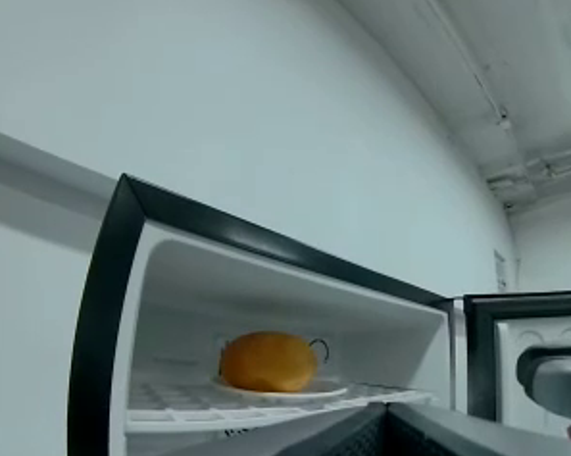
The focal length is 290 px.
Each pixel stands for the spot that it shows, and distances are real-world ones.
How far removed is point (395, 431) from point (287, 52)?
5.357 ft

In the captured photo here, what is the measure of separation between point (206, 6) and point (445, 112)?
2.251 metres

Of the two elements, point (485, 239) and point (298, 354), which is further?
point (485, 239)

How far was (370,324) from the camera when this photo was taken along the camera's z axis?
1.266 feet

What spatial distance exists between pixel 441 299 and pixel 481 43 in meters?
2.660

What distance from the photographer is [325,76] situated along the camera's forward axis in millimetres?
1545

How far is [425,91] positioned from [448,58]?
14.93 inches

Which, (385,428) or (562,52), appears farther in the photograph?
(562,52)

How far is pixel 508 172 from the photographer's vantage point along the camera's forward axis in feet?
9.045

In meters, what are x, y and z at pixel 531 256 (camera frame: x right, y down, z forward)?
(3.108, 0.326, 2.809)

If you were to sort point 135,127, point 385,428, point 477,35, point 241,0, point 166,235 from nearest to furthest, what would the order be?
point 385,428 < point 166,235 < point 135,127 < point 241,0 < point 477,35

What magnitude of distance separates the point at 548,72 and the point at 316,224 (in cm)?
265.2

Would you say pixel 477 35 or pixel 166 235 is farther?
pixel 477 35

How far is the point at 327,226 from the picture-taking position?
4.241 ft

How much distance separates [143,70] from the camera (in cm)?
97.7

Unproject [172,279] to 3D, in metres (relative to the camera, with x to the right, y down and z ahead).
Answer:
(-0.097, 0.042, 0.251)

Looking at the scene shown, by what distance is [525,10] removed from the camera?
147.9 centimetres

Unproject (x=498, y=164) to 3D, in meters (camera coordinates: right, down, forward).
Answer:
(2.415, -0.818, 2.739)

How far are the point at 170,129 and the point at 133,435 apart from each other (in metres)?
0.998

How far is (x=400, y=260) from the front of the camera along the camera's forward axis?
60.91 inches

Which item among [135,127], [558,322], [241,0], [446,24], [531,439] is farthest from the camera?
[446,24]

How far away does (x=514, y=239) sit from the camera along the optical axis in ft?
10.062

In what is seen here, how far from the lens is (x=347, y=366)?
45.7 centimetres
